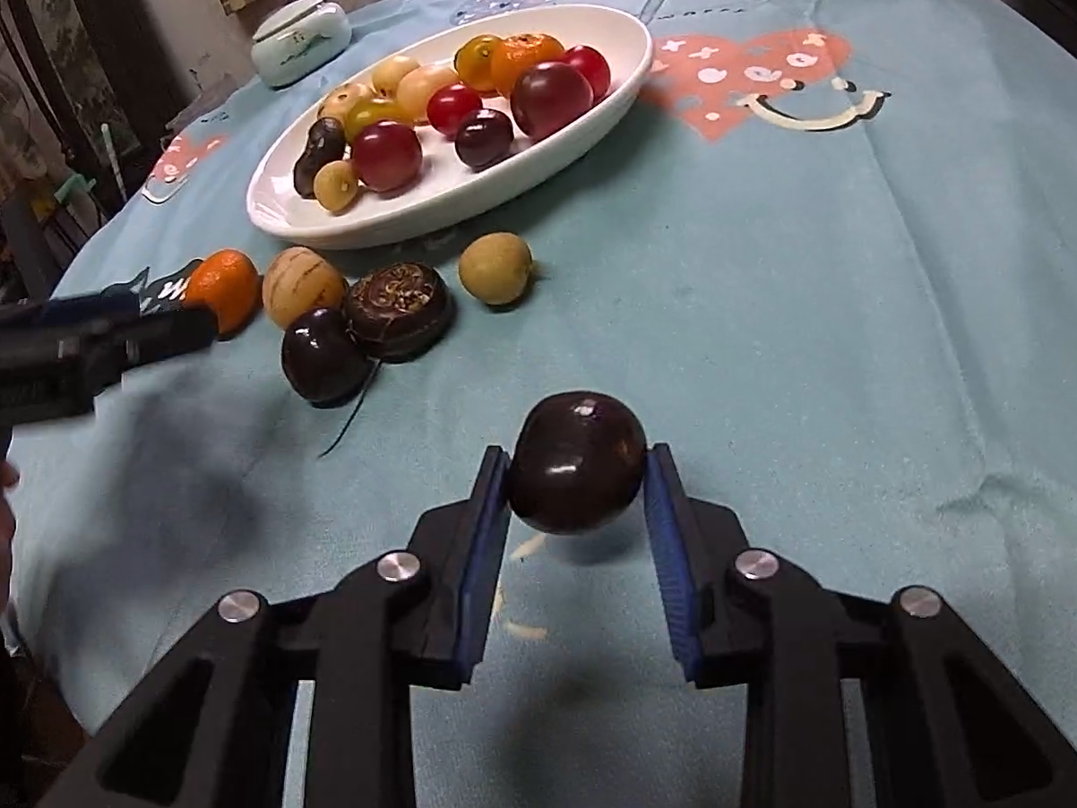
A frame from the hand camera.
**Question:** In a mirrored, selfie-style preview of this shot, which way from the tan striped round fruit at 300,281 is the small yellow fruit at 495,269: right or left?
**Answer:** Left

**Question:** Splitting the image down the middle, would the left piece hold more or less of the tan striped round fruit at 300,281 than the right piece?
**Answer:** More

